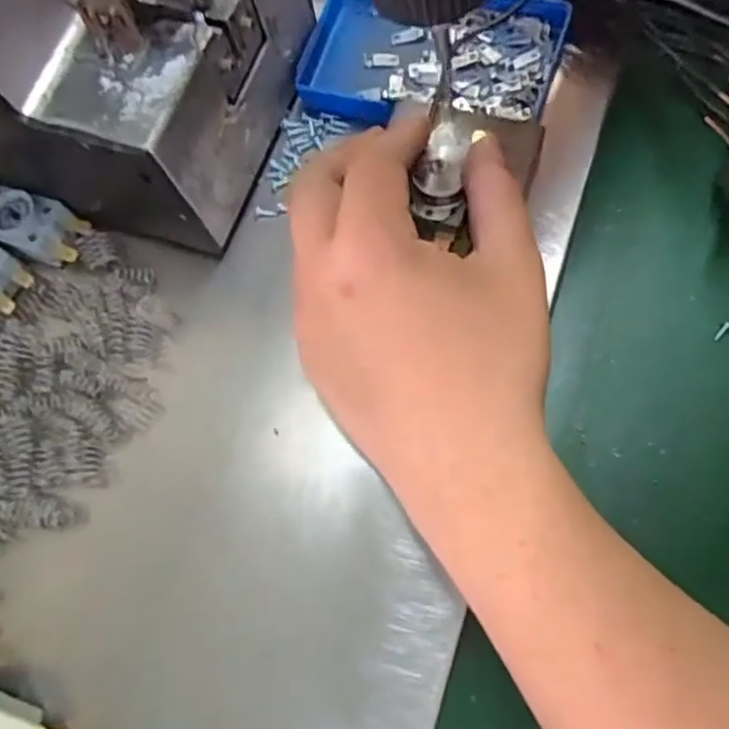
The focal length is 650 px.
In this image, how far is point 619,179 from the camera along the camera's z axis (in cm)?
31.1

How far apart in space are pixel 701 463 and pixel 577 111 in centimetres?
17.5

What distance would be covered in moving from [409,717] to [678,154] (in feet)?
1.059

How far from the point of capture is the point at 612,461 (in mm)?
272

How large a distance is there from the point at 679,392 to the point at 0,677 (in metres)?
0.310

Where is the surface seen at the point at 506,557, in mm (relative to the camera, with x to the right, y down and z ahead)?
(44, 60, 198)

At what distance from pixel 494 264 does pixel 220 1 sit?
0.485 ft

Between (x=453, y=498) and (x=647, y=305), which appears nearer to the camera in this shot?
(x=453, y=498)

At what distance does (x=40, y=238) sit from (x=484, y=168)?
0.205 metres

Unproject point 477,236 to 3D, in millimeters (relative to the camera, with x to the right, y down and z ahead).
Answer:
(41, -45, 236)

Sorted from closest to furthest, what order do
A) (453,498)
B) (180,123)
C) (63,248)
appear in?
(453,498) < (180,123) < (63,248)

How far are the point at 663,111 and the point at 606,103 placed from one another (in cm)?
2.8

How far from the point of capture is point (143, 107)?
0.779 feet

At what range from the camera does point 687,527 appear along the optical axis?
0.876 feet

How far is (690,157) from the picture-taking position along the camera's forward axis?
1.012 ft

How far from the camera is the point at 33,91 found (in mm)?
243

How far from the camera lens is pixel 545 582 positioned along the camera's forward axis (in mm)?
193

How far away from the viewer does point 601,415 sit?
0.913 feet

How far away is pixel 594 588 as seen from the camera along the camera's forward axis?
0.639ft

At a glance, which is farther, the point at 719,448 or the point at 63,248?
the point at 63,248

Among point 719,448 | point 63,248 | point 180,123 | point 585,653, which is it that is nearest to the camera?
point 585,653

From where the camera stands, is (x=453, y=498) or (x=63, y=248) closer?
(x=453, y=498)

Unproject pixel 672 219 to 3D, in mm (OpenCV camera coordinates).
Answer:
(143, -66, 302)
